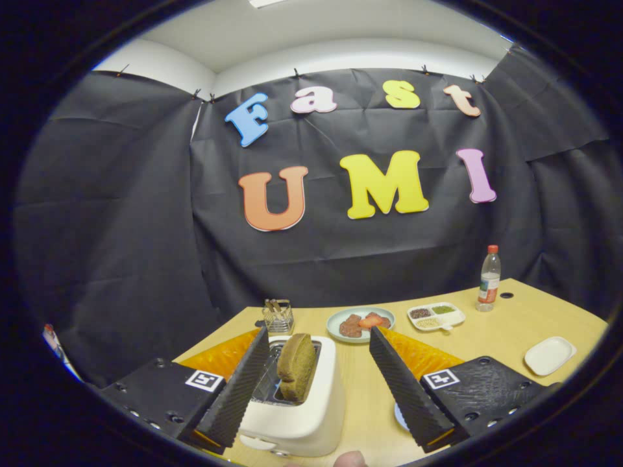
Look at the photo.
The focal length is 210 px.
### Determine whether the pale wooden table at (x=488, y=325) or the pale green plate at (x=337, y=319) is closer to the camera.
That would be the pale wooden table.

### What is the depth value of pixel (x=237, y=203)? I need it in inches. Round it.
Maybe 36 in.

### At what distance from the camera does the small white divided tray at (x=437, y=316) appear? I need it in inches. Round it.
19 in or so.

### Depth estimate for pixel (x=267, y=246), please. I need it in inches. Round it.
Pixel (x=267, y=246) sits about 36 in away.

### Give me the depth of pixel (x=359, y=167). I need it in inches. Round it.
I'd say 33 in.

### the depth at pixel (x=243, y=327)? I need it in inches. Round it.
I'd estimate 25 in.

